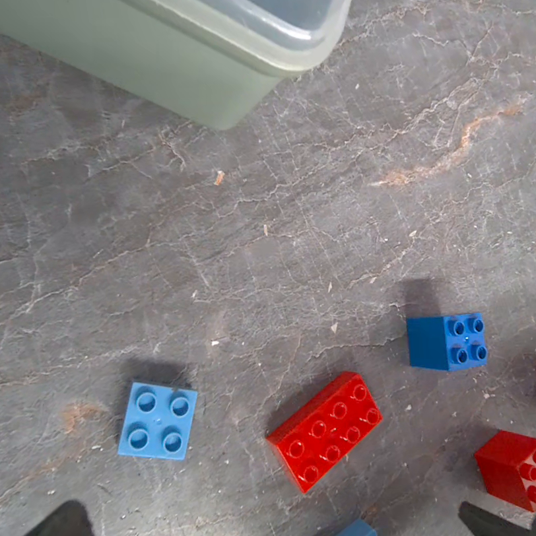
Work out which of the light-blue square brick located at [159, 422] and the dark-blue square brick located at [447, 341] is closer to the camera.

The light-blue square brick.

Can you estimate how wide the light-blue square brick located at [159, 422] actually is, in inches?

About 1.2in.

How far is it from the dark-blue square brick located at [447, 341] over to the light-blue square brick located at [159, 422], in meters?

About 0.174m.

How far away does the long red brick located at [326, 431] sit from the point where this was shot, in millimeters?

About 254mm.

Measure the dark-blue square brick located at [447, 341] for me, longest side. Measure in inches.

About 1.9in.

